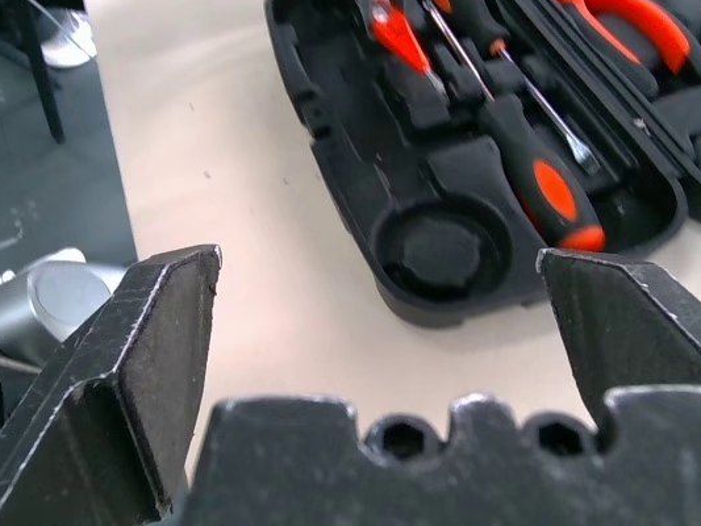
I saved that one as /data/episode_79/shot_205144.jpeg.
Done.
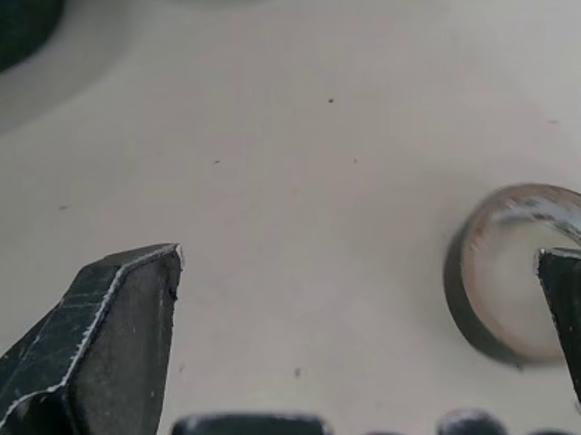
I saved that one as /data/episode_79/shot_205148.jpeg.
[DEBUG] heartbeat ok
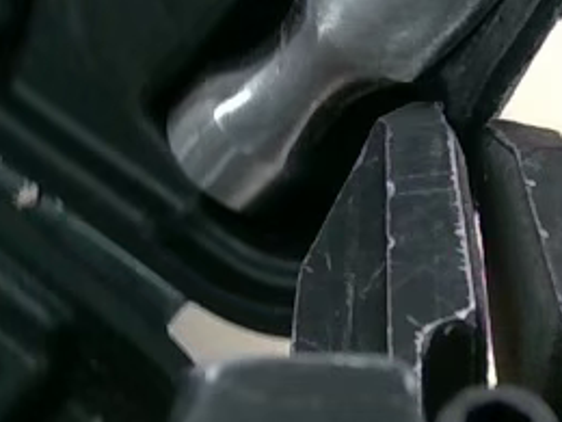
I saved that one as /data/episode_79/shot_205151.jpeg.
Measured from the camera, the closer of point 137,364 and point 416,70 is point 416,70.
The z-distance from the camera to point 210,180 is 12 cm.
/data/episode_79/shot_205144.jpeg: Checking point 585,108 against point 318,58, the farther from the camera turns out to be point 318,58.
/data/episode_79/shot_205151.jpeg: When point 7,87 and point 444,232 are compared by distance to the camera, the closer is point 444,232.
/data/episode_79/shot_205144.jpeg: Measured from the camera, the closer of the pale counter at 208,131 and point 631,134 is point 631,134.
